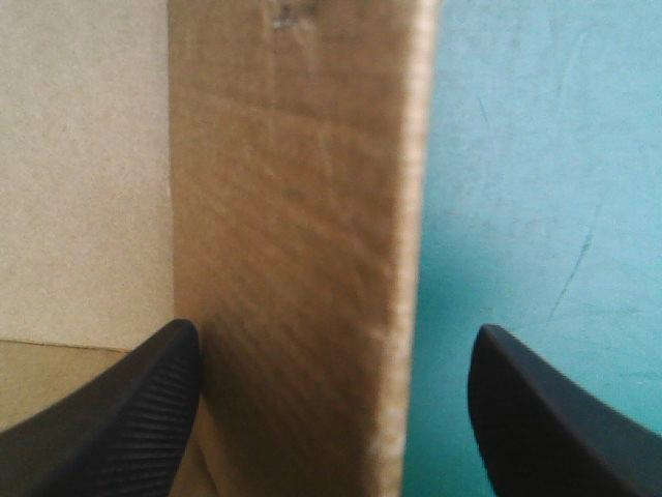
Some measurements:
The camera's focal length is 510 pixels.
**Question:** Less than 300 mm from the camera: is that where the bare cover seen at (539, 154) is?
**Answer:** Yes

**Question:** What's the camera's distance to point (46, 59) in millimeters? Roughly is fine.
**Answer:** Roughly 166 mm

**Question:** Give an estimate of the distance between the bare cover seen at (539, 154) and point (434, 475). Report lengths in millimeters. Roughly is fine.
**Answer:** Roughly 115 mm

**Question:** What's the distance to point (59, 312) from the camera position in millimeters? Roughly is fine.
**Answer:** Roughly 179 mm

